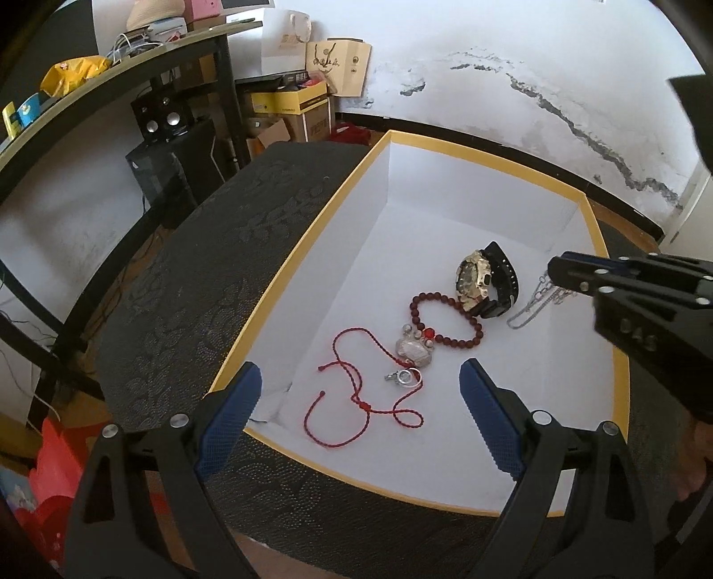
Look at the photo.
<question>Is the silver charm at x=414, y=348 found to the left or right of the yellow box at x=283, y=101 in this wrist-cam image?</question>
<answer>right</answer>
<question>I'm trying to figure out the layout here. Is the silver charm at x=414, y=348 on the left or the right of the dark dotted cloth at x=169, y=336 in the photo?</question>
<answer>right</answer>
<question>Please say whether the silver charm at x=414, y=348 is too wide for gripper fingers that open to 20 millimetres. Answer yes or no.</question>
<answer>Yes</answer>
